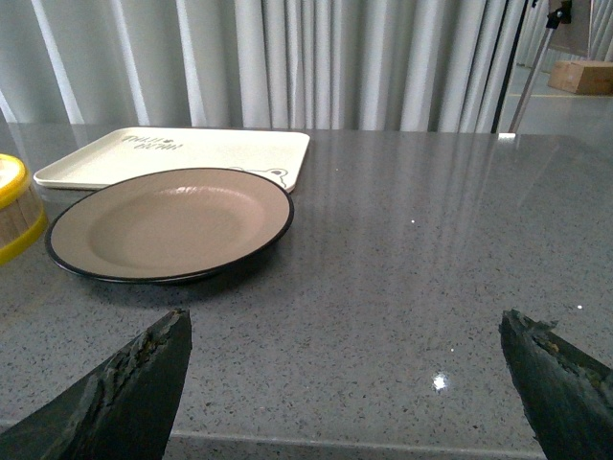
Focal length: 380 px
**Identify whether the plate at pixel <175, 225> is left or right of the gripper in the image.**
left

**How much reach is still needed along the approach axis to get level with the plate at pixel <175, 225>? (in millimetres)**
280 millimeters

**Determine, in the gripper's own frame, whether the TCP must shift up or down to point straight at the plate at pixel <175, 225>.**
down

